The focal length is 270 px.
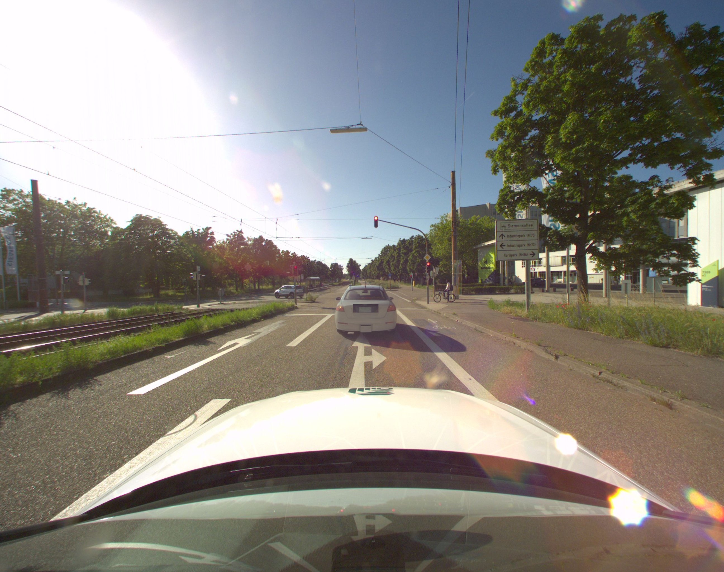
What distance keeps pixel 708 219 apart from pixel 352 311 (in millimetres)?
24605

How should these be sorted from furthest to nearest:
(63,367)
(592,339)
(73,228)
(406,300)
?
(73,228) → (406,300) → (592,339) → (63,367)

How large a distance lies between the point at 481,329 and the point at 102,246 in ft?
170

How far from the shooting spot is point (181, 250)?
42.7m

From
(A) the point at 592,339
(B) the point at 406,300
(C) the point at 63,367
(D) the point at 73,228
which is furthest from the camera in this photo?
(D) the point at 73,228

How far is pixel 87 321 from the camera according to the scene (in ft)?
40.4

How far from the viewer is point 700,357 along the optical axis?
5098 mm

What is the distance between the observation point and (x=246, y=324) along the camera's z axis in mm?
10801

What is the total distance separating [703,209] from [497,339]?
2175 centimetres

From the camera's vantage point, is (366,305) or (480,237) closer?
(366,305)

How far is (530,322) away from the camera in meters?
9.71

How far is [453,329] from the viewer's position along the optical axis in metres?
9.16

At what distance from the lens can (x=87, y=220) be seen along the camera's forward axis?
44.5 m

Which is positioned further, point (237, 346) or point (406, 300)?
point (406, 300)

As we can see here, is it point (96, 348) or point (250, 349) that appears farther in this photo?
point (250, 349)

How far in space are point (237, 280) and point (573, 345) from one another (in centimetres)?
6187

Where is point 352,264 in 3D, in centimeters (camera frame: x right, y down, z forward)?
(-304, -431, 5848)

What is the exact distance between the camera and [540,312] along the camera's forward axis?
10874mm

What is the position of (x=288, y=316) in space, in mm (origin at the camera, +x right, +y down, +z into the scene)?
(-3866, 1566, 13319)

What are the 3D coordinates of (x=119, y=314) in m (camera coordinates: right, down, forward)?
(-13.10, 1.57, 14.34)

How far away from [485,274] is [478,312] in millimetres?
43483

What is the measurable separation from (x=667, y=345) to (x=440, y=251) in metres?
53.7

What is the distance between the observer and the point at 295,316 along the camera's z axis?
1344cm
